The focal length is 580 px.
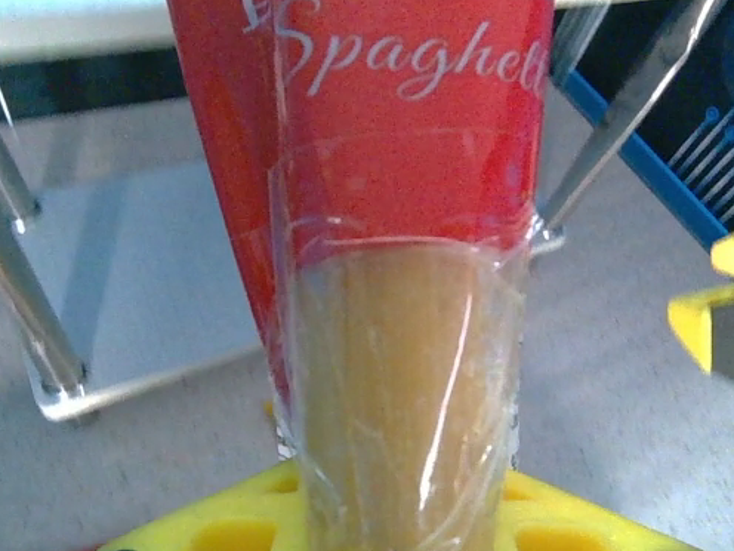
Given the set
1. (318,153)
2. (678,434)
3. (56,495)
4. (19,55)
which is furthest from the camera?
(678,434)

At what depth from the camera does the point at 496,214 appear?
61mm

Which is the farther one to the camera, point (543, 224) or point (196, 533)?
point (543, 224)

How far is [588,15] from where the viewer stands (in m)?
0.859

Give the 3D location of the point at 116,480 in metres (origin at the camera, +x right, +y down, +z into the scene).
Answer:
(-0.187, 0.153, 0.434)

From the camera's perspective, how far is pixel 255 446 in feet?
1.538

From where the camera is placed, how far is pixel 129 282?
0.459 m

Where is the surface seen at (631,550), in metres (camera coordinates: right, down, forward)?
(0.029, 0.030, 0.061)

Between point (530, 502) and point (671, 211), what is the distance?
79.5 cm

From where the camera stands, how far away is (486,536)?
56 millimetres

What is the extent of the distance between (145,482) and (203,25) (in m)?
0.434

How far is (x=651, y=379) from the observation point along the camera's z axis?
585 mm

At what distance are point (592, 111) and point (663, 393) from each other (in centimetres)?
49.9

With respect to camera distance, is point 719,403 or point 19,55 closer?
point 19,55

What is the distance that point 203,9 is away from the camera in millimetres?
74

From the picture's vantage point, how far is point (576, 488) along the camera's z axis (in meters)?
0.501

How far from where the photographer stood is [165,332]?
17.38 inches

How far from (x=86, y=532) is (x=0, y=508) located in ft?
0.201

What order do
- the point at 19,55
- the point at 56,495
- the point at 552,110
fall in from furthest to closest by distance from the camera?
the point at 552,110 → the point at 56,495 → the point at 19,55

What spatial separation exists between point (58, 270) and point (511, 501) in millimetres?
459

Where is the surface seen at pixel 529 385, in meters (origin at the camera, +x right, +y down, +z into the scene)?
(0.158, 0.107, 0.553)

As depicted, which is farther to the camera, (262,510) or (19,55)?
(19,55)

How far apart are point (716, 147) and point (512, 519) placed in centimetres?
84.6
